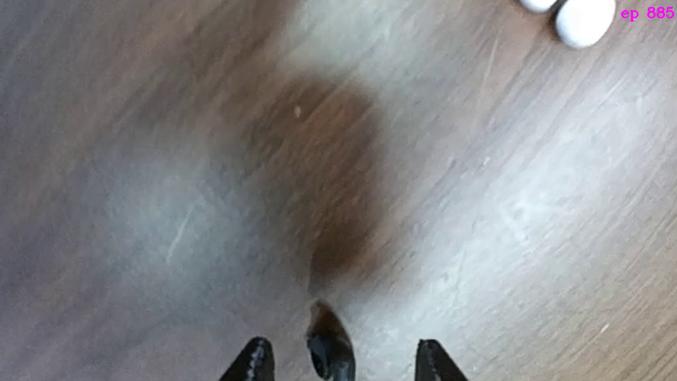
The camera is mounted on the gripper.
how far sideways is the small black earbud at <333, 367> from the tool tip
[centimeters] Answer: 0.3 to the left
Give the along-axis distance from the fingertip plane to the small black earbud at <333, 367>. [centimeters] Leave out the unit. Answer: 1.6
